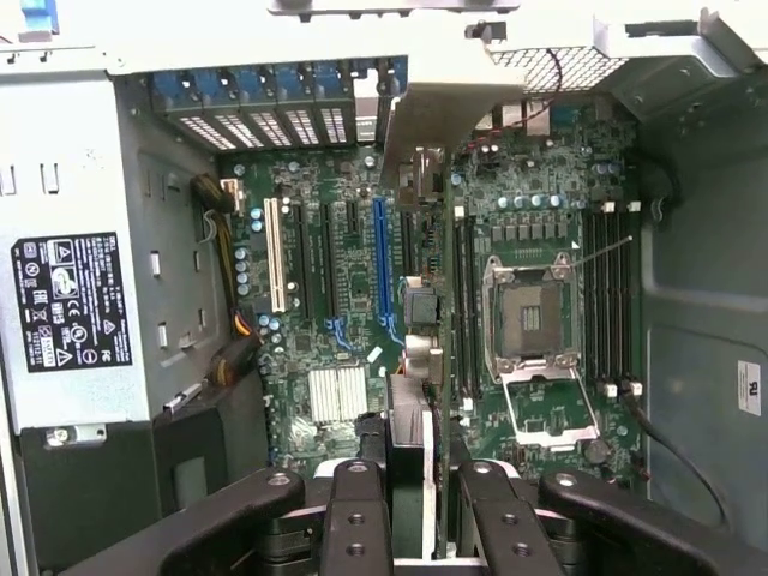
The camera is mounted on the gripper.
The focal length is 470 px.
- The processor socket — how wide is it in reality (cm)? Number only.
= 7.6
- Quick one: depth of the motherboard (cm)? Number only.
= 37.0
